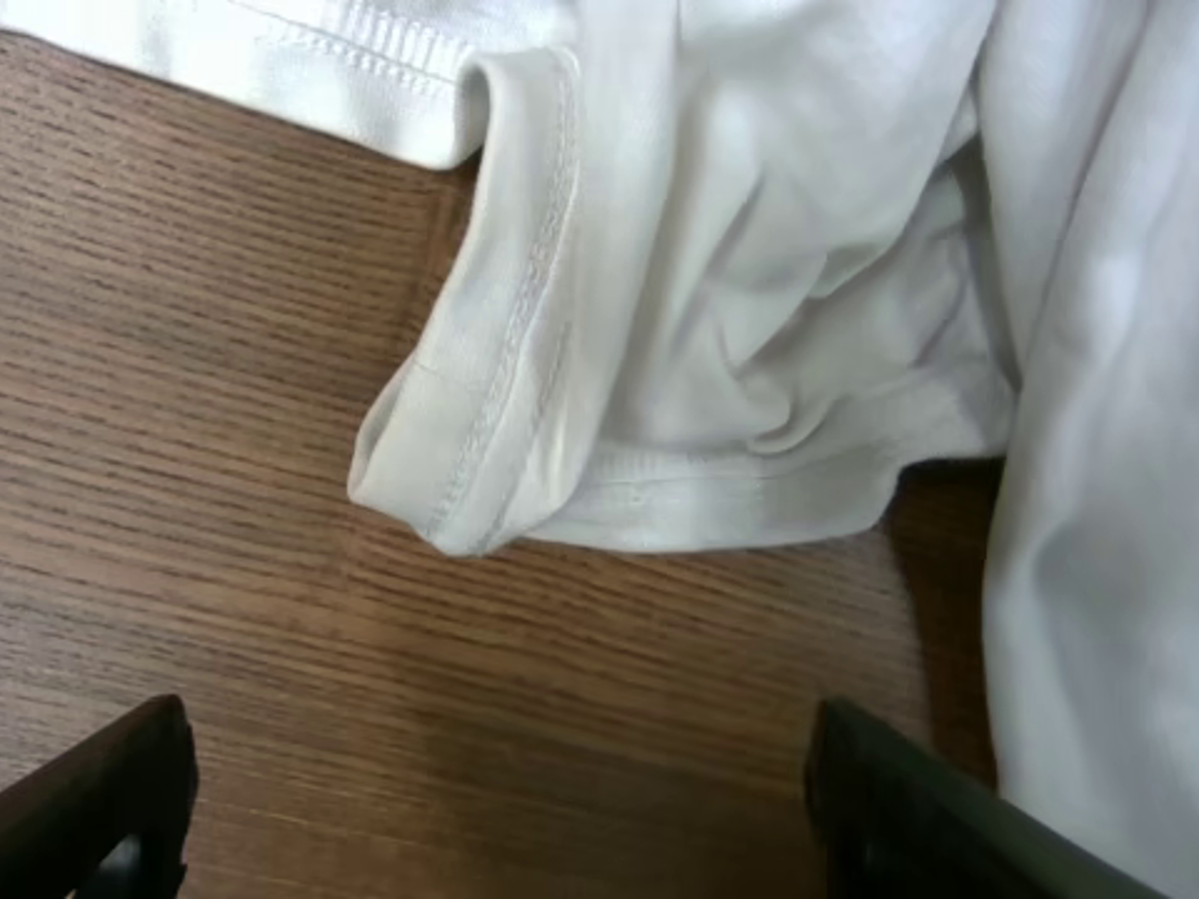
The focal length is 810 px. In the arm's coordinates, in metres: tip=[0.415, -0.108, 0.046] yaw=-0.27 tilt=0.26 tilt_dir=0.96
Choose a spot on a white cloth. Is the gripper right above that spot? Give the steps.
White cloth: pixel (720, 335)
Spot straight below the gripper: (476, 566)
Gap right in the image ≈ 0.042 m
Gap up in the image ≈ 0.043 m
Image right, in the arm's axes = (cos(yaw), sin(yaw)) = (cos(-0.27), sin(-0.27)) = (0.964, -0.267)
Image up, in the arm's axes = (-sin(yaw), cos(yaw)) = (0.267, 0.964)
Move = gap right · image right + gap up · image up = 0.042 · (0.964, -0.267) + 0.043 · (0.267, 0.964) = (0.052, 0.030) m
New position = tip + move = (0.415, -0.108) + (0.052, 0.030) = (0.467, -0.078) m
Length of the move = √(0.052² + 0.030²) = 0.060 m
Lined up (within 0.02 m)? 0.060 ≥ 0.02, so no
